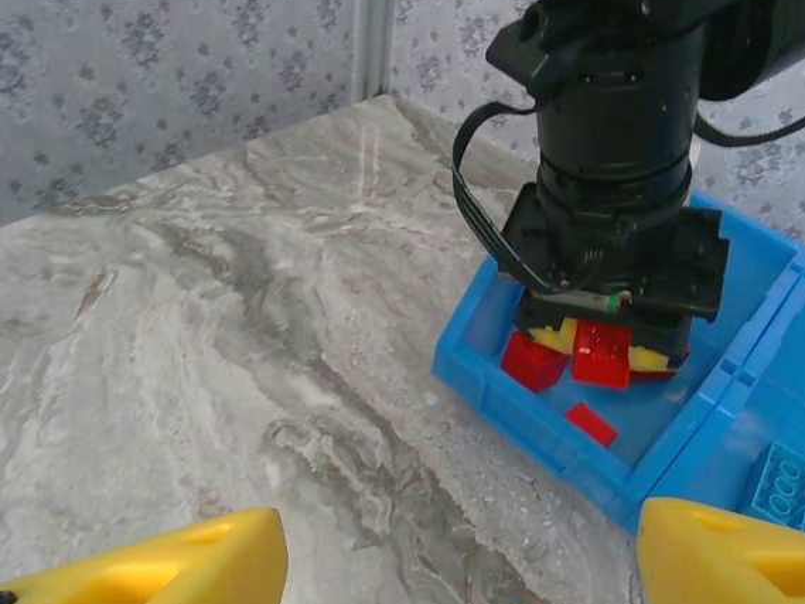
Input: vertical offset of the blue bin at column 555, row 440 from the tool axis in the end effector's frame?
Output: It's 12.8 cm down.
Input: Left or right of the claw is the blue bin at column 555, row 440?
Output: The answer is right.
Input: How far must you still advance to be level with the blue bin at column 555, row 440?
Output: About 19.1 cm, forward only.
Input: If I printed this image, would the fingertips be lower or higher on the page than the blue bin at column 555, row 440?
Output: The fingertips are lower in the image.
